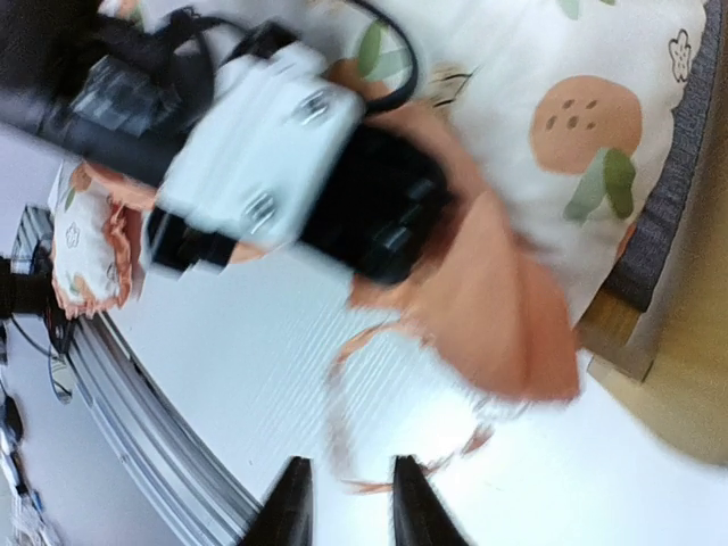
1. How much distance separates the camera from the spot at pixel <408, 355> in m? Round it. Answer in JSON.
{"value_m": 0.25}
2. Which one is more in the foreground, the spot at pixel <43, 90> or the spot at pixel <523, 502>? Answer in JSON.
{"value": "spot at pixel <43, 90>"}
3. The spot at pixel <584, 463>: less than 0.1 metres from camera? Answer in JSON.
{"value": false}
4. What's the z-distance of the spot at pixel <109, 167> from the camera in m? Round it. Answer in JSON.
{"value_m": 0.12}
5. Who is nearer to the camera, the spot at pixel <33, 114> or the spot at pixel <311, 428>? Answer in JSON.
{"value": "spot at pixel <33, 114>"}
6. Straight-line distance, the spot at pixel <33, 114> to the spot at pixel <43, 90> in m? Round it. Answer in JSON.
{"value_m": 0.01}
